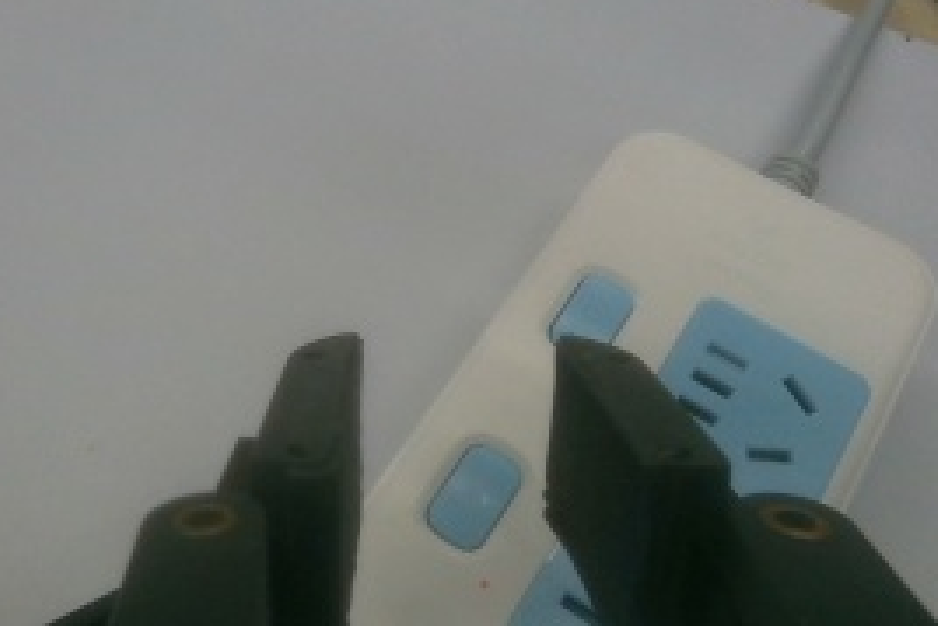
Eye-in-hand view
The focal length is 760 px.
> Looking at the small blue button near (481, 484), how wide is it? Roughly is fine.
10 mm
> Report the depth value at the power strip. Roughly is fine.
149 mm
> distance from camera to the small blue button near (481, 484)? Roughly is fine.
133 mm
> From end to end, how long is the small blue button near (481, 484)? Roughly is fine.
18 mm
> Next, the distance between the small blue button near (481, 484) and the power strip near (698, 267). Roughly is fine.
62 mm
